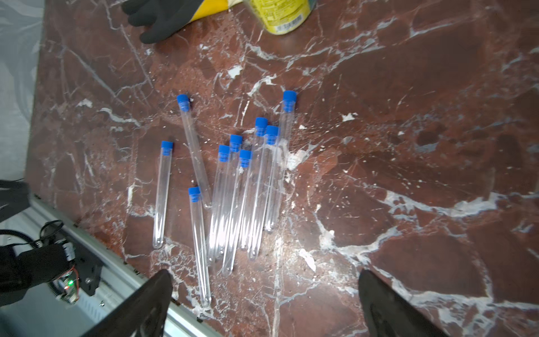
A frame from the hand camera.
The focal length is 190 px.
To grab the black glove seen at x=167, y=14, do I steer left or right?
left
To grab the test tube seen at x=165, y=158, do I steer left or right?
left
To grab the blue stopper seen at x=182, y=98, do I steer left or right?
left
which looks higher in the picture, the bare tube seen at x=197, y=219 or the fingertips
the bare tube seen at x=197, y=219
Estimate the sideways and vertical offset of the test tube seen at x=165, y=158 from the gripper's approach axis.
15.8 cm left, 3.3 cm down
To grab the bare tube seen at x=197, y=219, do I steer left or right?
left
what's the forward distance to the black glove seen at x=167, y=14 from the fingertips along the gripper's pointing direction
roughly 26.3 cm
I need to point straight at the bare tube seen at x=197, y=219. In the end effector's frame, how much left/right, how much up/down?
9.9 cm left, 9.9 cm down
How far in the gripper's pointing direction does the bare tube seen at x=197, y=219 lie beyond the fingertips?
roughly 15.7 cm
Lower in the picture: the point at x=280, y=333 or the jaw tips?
the point at x=280, y=333
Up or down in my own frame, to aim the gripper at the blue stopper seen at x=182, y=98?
up
